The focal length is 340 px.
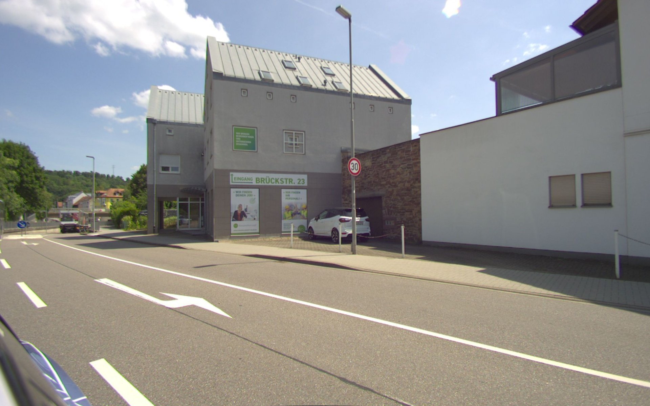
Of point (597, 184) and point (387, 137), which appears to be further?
point (387, 137)

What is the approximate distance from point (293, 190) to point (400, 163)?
628cm

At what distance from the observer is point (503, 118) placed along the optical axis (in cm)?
1126

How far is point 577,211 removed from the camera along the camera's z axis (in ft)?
31.3

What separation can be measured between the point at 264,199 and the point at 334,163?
467 centimetres

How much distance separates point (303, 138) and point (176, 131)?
12.7m

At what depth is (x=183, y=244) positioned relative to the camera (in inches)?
698

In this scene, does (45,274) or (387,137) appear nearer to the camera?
(45,274)

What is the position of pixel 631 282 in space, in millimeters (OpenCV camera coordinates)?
(6297, 1580, 6832)

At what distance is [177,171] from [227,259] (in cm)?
1767

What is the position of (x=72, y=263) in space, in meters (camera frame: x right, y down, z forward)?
(-7.98, 1.92, 10.88)

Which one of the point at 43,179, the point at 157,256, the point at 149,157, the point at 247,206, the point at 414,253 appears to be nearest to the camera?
the point at 414,253

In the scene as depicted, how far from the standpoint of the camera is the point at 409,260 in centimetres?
1006

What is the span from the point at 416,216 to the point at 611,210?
6988mm

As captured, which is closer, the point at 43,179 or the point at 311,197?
the point at 311,197

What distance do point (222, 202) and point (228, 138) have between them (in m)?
3.29

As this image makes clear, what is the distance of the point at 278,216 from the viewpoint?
60.9ft

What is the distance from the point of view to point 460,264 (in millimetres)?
9255

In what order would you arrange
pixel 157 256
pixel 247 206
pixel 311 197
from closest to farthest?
pixel 157 256, pixel 247 206, pixel 311 197

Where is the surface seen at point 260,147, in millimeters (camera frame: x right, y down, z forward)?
(-3245, -2873, 18308)

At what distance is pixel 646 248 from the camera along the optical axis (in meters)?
8.35

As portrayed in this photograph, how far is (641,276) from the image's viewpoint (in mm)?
7329

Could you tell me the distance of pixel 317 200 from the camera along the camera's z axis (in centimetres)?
1947
